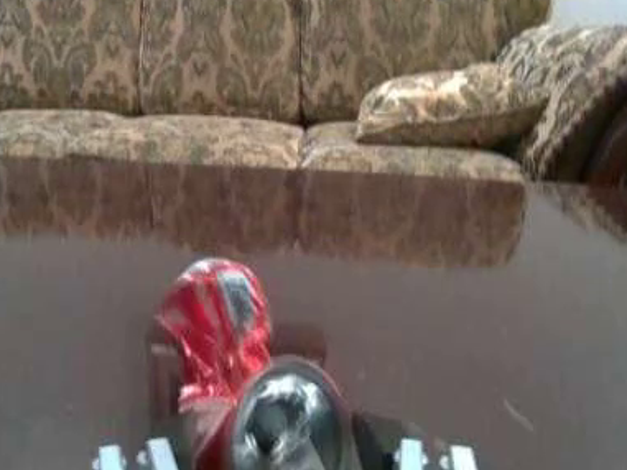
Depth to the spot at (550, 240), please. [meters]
approximately 0.62 meters
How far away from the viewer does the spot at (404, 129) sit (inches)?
approximately 52 inches
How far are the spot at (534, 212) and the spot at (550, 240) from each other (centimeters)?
approximately 10 centimeters
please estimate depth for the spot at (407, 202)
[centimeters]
approximately 70 centimeters
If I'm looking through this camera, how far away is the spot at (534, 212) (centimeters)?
approximately 72 centimeters
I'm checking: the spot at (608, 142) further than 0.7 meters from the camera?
yep
